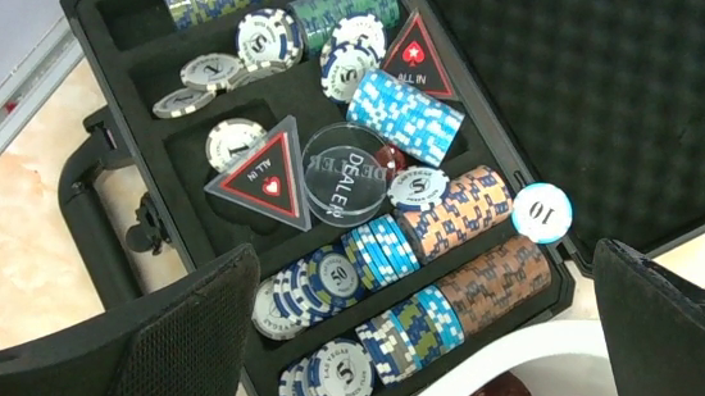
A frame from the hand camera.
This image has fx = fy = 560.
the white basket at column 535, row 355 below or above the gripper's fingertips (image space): Below.
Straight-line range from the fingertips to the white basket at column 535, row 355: 0.13 m.
